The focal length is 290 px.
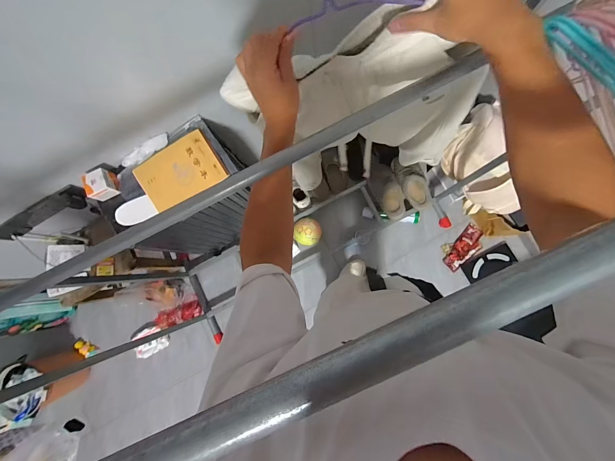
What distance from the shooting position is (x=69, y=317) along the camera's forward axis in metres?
1.758

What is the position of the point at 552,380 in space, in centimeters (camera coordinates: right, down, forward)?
(18.9, 11.6, 22.4)

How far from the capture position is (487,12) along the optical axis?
31.7 cm

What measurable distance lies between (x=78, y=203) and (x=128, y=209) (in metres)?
0.243

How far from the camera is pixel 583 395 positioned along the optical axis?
0.671 feet

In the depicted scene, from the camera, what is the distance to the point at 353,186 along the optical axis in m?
1.532

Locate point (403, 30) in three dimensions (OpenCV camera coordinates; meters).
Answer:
(0.128, -0.268, 0.389)

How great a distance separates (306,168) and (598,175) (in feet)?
3.430

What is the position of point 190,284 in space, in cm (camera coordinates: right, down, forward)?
(-66.9, 30.8, 165.7)

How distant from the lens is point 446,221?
1.553 metres

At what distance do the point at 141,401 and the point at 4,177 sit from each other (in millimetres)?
1251

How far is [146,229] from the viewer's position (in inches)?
18.31

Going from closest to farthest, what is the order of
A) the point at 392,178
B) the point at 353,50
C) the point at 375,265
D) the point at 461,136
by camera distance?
1. the point at 353,50
2. the point at 461,136
3. the point at 392,178
4. the point at 375,265

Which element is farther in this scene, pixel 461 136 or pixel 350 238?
pixel 350 238

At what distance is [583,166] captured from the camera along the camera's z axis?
288 millimetres

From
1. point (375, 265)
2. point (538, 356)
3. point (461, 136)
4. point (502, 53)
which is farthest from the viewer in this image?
point (375, 265)

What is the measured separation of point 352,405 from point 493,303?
127mm

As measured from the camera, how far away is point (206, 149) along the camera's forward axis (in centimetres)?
94.0

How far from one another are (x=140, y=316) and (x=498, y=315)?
1878mm

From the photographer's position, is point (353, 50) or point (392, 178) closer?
point (353, 50)

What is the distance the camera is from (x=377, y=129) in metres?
0.929

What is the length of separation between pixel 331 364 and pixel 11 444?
78.4cm

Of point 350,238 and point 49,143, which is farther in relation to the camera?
point 350,238
